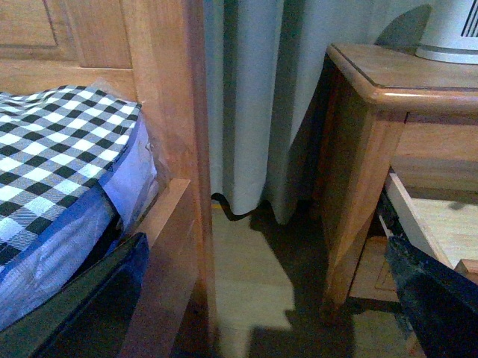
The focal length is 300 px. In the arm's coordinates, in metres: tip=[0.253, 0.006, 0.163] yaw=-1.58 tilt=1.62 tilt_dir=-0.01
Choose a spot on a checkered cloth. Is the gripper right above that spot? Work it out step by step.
Checkered cloth: pixel (63, 134)
Spot straight below the gripper: below the picture
Offset right in the picture: about -0.146 m
Offset up in the picture: about 0.144 m
Picture right, in the arm's axes = (cos(yaw), sin(yaw)) = (cos(-1.58), sin(-1.58)) = (-0.009, -1.000)
Picture up, in the arm's axes = (-sin(yaw), cos(yaw)) = (1.000, -0.009)
Move = offset right * picture right + offset up * picture up = -0.146 * (-0.009, -1.000) + 0.144 * (1.000, -0.009) = (0.145, 0.145) m
Target = tip + move = (0.253, 0.006) + (0.145, 0.145) = (0.398, 0.151) m
Distance to move = sqrt(0.145^2 + 0.145^2) = 0.205 m
Lined up (within 0.02 m)? 0.205 >= 0.02, so no
